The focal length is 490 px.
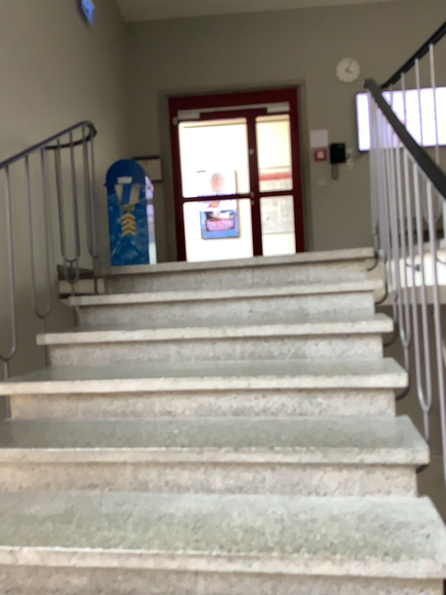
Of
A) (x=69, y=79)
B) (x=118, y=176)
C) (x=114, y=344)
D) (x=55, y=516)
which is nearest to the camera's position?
(x=55, y=516)

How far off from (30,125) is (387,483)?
294cm

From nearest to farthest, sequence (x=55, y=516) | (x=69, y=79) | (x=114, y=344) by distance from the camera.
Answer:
(x=55, y=516), (x=114, y=344), (x=69, y=79)

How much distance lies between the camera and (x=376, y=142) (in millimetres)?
2398

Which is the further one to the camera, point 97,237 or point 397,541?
point 97,237

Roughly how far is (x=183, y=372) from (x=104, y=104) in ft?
12.4

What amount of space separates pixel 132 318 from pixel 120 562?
1.26m

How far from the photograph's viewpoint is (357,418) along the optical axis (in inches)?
64.9

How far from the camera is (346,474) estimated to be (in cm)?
151

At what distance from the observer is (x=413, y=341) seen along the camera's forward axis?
1734 mm

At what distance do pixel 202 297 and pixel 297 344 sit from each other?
0.60 metres

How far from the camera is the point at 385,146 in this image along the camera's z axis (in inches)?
90.5

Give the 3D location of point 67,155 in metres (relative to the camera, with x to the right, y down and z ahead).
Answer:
(-1.14, -0.99, 3.58)

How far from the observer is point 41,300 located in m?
3.08

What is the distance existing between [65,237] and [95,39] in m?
2.29

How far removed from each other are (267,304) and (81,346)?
907 mm

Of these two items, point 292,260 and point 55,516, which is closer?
point 55,516

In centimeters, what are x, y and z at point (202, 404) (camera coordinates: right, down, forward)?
(-8, 44, 188)

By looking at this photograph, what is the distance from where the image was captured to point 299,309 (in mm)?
2326

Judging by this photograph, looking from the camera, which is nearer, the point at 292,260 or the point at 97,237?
the point at 292,260

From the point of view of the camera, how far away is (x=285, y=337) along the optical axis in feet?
7.02

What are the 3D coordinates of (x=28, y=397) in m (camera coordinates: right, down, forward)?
(-0.81, 0.44, 2.03)

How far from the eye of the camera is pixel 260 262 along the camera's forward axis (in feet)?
8.82
